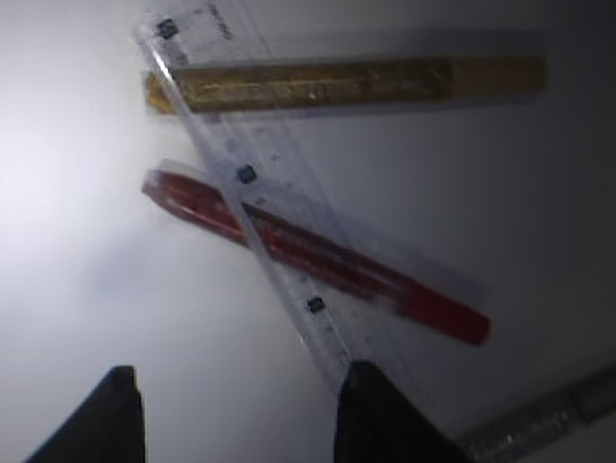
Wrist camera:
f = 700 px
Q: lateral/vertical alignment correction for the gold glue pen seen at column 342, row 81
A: Right 3.6 cm and up 2.5 cm.
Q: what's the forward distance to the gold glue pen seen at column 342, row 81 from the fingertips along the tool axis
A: Roughly 12.6 cm.
